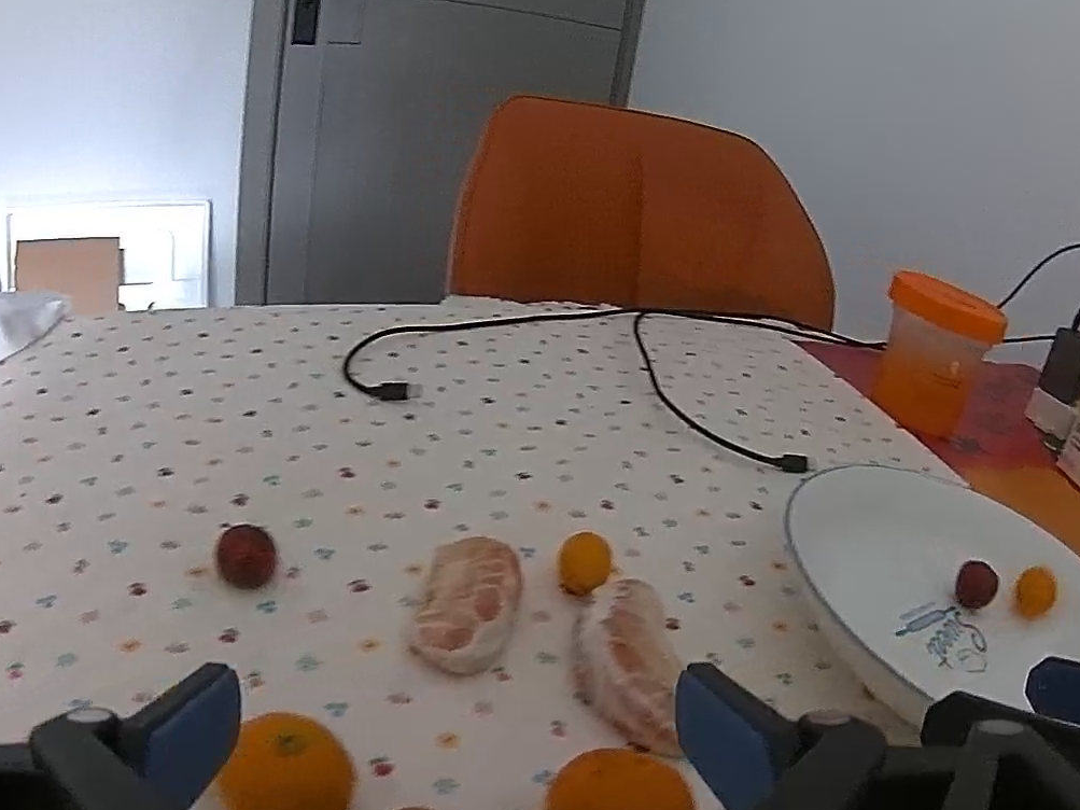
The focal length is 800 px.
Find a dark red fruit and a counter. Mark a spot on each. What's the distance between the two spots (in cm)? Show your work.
Dark red fruit: pixel (247, 556), depth ≈ 30.1 cm
Counter: pixel (42, 542), depth ≈ 30.9 cm
Difference across the image ≈ 9.7 cm
Depth difference = 30.9 − 30.1 = 0.8 cm
Distance = √(difference across the image² + depth difference²) = √(9.7² + 0.8²) = 9.7 cm
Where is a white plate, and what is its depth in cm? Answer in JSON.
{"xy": [850, 542], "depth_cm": 36.2}
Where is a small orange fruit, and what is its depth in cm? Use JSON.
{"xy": [1035, 590], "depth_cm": 32.7}
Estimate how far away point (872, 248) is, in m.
1.117
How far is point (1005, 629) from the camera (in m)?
0.332
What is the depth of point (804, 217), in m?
0.859
